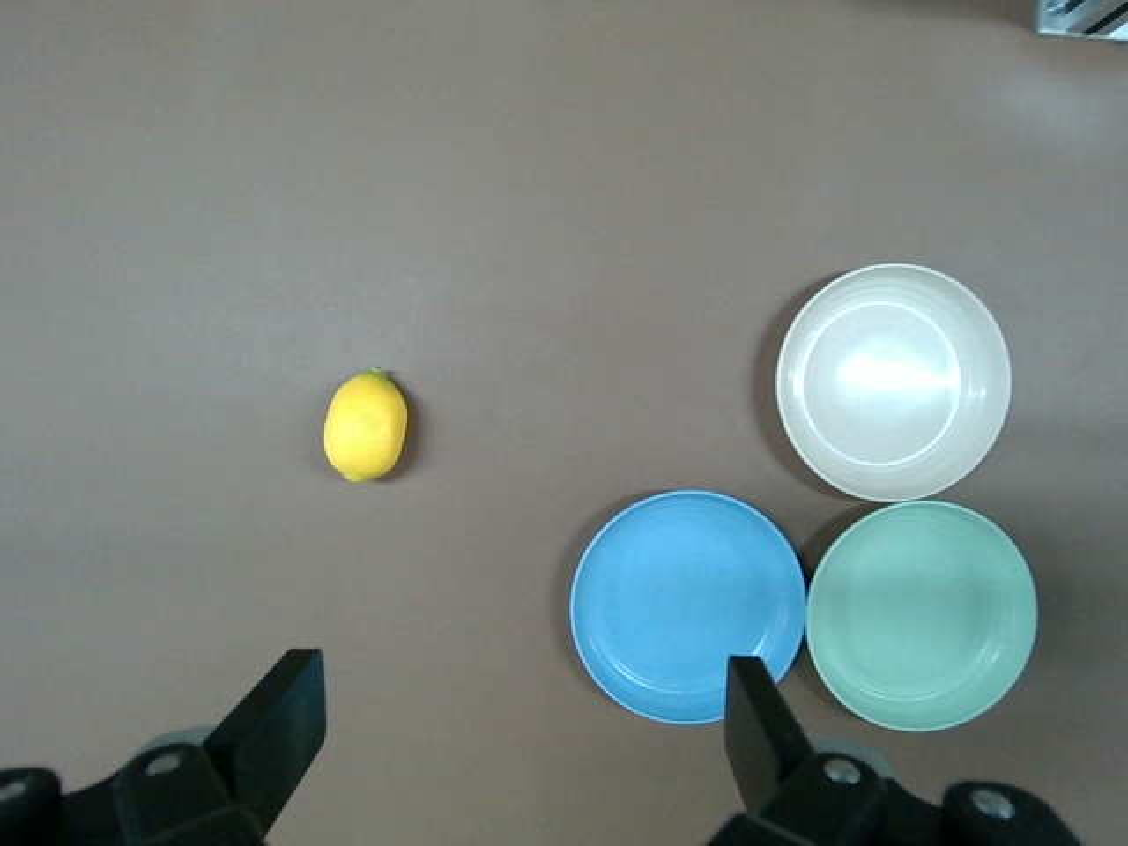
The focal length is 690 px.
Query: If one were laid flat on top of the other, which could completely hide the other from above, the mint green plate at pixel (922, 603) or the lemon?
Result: the mint green plate
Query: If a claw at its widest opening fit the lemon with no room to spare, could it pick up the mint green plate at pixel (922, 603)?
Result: no
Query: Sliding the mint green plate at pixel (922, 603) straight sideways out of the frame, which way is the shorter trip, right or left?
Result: right
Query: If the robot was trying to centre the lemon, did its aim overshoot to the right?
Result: yes
